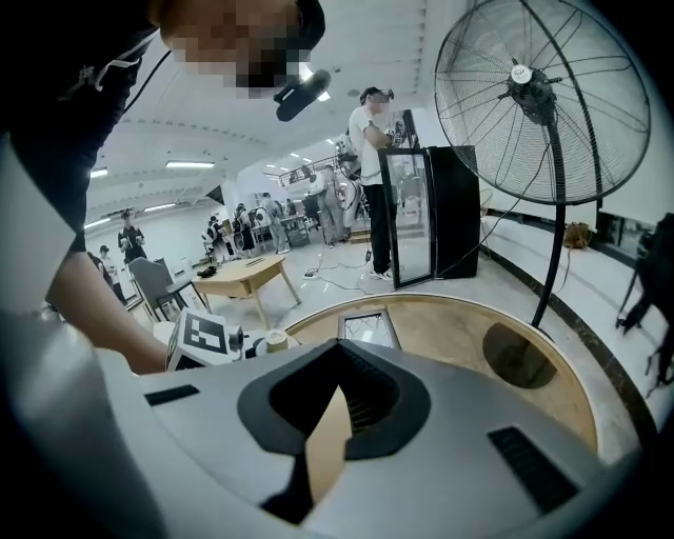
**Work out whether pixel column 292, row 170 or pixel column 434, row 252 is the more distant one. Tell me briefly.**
Pixel column 292, row 170, it's more distant.

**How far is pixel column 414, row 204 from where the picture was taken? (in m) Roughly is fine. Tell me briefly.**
1.1 m, roughly.

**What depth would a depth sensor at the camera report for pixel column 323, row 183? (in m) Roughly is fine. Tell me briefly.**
The camera is 2.6 m from pixel column 323, row 183.

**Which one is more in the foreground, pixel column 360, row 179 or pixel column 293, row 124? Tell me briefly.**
Pixel column 360, row 179, I think.

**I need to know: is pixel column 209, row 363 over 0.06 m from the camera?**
yes

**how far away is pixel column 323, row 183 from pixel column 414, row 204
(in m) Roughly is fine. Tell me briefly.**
Roughly 2.0 m in a straight line.

